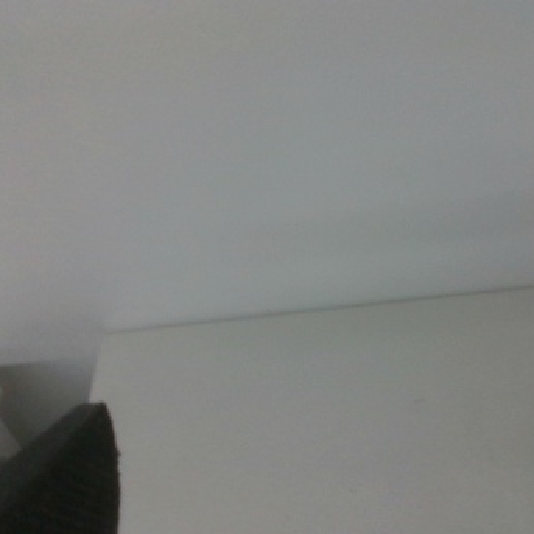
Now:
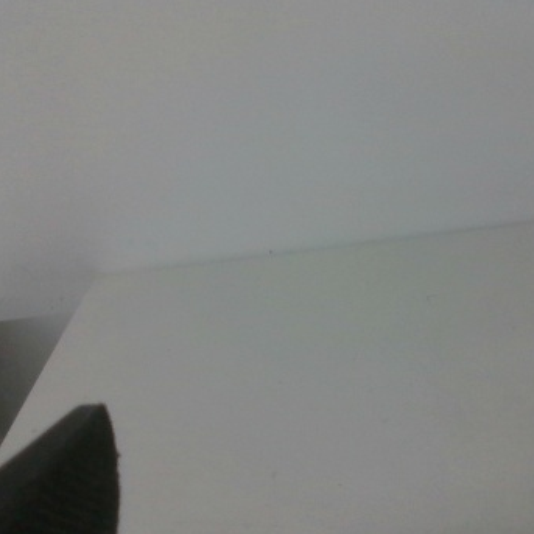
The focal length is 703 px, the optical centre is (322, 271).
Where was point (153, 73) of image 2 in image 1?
[156, 181]
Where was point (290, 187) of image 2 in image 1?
[294, 268]
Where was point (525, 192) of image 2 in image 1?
[520, 269]
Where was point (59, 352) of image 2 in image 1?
hidden
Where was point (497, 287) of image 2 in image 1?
[489, 397]
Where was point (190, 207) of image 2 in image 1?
[197, 285]
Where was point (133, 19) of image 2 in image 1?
[132, 135]
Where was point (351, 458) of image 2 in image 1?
out of view
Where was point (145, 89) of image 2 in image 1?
[148, 193]
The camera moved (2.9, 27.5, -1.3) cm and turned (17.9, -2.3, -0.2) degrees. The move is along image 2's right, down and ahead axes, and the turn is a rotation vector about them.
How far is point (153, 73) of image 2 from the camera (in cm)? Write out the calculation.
Match in image 1: (156, 181)
Lens distortion: small
Without the rotation = (156, 181) rotated by (-17.9, 2.3, 0.2) degrees = (184, 402)
Parallax in y = 402 - 73 = 329 px
Pixels from centre = 402 - 271 = 131 px
Depth = (focal length · move down - pixels from centre · move ahead) / parallax = (703 · 27.5 - 131 · (-1.3)) / 329 = (19332.5 - (-170.3)) / 329 = 19502.8 / 329 = 59.3 cm
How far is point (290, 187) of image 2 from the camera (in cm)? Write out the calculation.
Match in image 1: (294, 268)
Lens distortion: small
Without the rotation = (294, 268) rotated by (-17.9, 2.3, 0.2) degrees = (321, 495)
Parallax in y = 495 - 187 = 308 px
Pixels from centre = 495 - 271 = 224 px
Depth = (focal length · move down - pixels from centre · move ahead) / parallax = (703 · 27.5 - 224 · (-1.3)) / 308 = (19332.5 - (-291.2)) / 308 = 19623.7 / 308 = 63.7 cm
